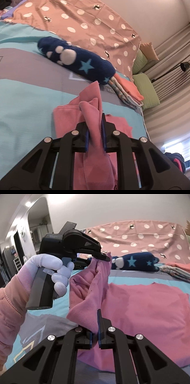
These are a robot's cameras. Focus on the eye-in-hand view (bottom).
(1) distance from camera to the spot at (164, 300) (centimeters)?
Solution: 21.2
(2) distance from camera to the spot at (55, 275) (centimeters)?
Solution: 13.2
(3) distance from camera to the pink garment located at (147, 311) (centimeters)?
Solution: 20.4
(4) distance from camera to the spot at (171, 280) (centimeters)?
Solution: 29.1
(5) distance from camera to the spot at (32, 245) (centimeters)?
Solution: 218.2
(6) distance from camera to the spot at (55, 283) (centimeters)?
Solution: 13.1
